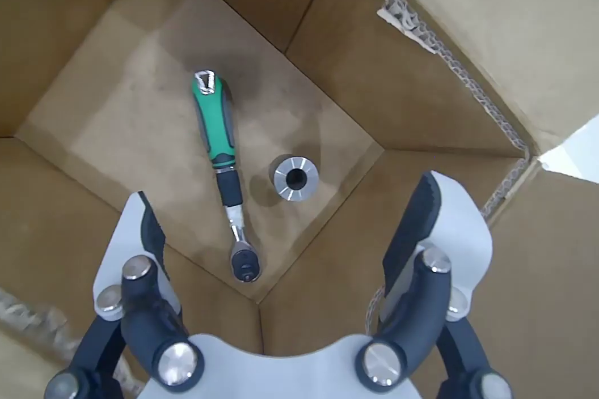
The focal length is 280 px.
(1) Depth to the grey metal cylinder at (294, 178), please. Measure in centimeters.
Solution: Looks like 25.5 cm.
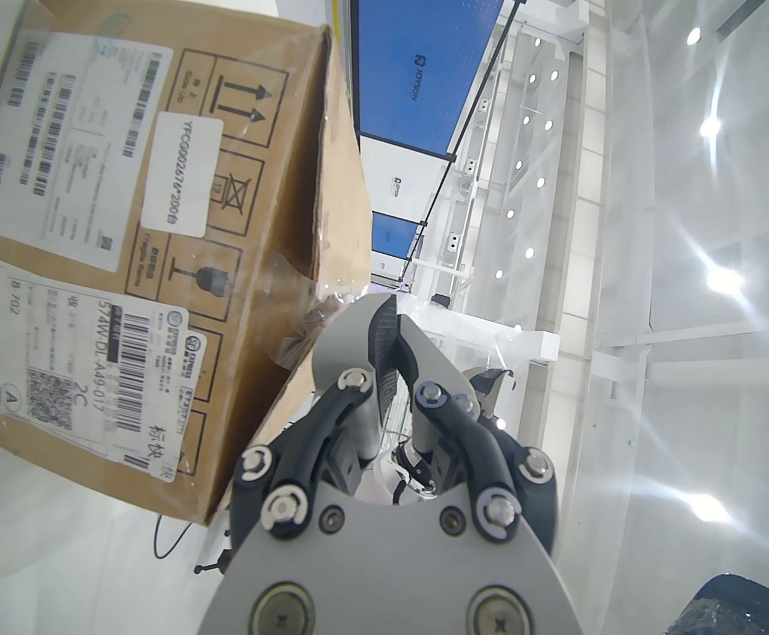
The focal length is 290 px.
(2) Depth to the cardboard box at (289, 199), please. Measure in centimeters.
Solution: Looks like 12.9 cm.
